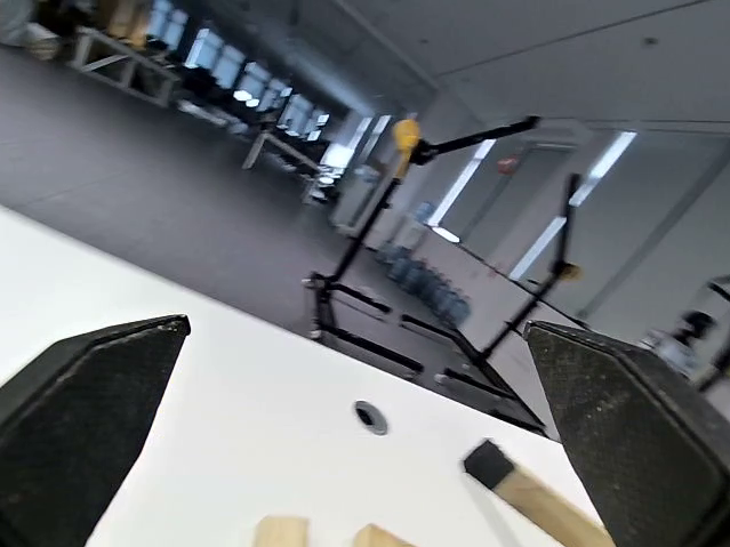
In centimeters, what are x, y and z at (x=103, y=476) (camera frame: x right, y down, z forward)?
(-5.0, 3.9, 6.4)

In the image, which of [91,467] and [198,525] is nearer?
[91,467]

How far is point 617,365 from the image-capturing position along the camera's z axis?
6.3 centimetres

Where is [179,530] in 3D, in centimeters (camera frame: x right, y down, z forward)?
(-12.2, 17.0, 21.7)

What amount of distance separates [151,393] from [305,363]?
40.7cm

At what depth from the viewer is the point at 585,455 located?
2.69 inches

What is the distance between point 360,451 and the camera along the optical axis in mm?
379

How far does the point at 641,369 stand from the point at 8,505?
100 mm

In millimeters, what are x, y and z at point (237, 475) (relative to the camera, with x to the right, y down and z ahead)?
(-105, 166, 274)

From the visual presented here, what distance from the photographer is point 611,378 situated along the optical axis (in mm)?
64

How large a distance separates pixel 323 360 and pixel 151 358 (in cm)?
44.6

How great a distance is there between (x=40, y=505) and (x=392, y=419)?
0.464 metres

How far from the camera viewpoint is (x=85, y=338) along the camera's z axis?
6.7cm

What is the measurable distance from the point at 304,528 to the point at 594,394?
254mm

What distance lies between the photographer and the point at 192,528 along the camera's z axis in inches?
8.77

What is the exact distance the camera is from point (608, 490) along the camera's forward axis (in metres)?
0.062

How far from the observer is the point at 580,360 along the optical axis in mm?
73

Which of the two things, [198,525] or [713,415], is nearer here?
[713,415]

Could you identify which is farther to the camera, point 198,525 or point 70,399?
point 198,525

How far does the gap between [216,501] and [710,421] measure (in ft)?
0.969

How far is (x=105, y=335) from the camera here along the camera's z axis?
0.069m
